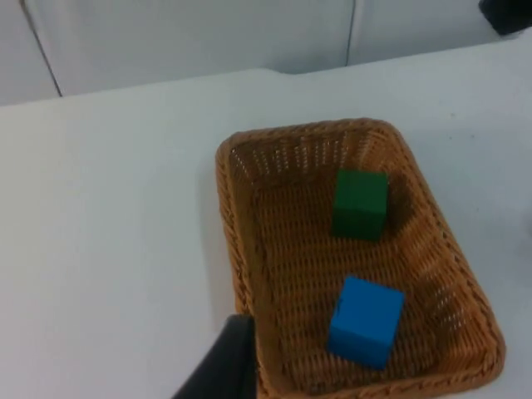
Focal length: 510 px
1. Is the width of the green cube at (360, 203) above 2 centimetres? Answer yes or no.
Yes
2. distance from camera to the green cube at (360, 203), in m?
Approx. 0.475 metres
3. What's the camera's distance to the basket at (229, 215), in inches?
Approx. 18.2 inches
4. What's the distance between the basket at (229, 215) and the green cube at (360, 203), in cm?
Approx. 12.3 centimetres
